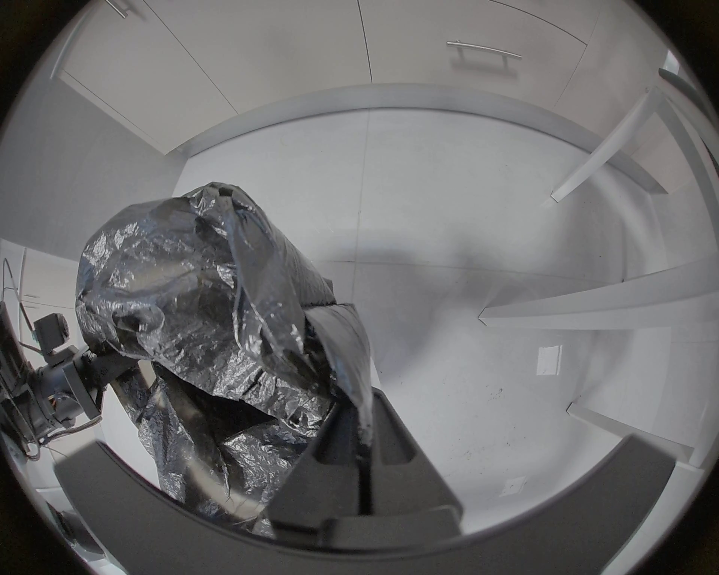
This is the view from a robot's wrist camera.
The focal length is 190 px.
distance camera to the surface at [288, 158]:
17 in.
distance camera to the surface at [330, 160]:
16 in.
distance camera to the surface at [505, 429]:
11 in.
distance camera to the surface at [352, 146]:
16 in.
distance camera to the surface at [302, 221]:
16 in.
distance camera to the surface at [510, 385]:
11 in.
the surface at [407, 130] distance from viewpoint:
15 in.
